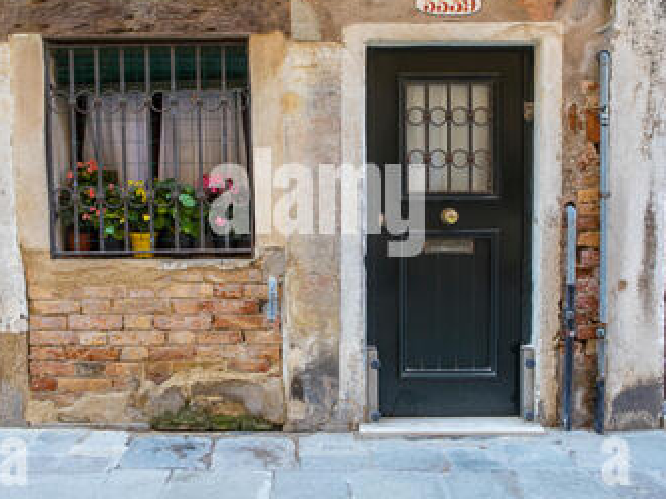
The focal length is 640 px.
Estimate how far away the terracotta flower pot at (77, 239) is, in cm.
400.0
